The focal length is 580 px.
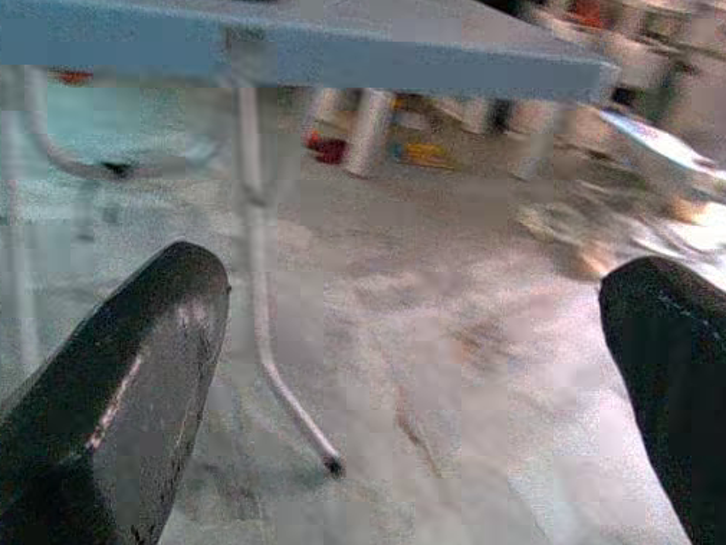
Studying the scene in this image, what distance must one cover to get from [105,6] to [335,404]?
2.698 feet

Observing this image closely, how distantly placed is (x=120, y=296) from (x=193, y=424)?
23mm

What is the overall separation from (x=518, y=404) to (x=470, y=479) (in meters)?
0.201

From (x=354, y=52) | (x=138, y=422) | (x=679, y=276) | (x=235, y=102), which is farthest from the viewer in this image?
(x=235, y=102)

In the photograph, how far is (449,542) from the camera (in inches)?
34.75

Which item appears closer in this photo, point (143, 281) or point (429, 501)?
point (143, 281)

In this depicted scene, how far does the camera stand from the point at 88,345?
6.7cm

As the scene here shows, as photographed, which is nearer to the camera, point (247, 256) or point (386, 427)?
point (247, 256)

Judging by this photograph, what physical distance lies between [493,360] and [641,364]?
1.132 meters

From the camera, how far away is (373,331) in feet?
3.905

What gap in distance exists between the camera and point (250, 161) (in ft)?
2.705

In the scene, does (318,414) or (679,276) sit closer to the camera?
(679,276)

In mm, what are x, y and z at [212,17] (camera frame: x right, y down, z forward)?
(-87, -146, 325)

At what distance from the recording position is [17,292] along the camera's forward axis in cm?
75.0

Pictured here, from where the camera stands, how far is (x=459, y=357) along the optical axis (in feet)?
3.839

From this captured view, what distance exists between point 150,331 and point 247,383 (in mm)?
990

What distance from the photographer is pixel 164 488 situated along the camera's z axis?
7.5 centimetres

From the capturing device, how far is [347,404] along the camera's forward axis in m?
1.033

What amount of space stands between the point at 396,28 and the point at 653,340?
391 millimetres

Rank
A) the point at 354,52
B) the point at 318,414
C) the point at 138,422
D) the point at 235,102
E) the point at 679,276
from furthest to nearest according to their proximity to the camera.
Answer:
the point at 318,414
the point at 235,102
the point at 354,52
the point at 679,276
the point at 138,422

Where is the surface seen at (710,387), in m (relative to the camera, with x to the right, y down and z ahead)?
(0.043, 0.014, 0.072)

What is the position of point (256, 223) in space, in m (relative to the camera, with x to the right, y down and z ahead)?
(-0.157, -0.072, 0.850)

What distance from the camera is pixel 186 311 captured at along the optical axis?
83 millimetres
